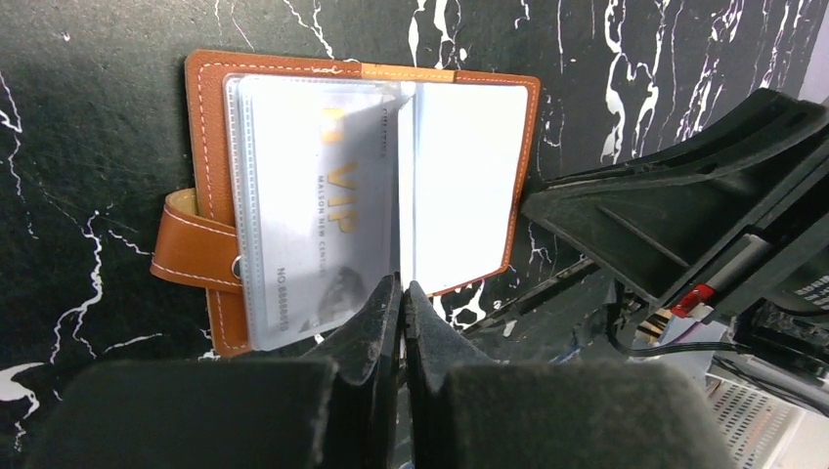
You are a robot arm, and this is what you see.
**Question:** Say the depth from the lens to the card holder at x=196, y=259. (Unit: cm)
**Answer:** 13.2 cm

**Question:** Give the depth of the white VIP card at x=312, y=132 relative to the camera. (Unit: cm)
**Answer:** 14.0 cm

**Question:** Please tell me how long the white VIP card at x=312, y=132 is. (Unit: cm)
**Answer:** 9.3 cm

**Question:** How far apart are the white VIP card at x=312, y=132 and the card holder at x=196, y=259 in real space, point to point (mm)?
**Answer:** 55 mm

